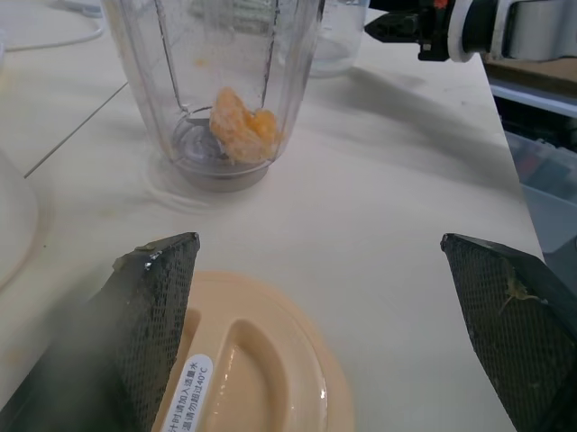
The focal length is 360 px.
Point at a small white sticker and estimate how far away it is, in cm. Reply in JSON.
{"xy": [183, 416], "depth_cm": 13.9}
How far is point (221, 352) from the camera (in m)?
0.16
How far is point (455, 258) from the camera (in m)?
0.09
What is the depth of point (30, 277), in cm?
20.4
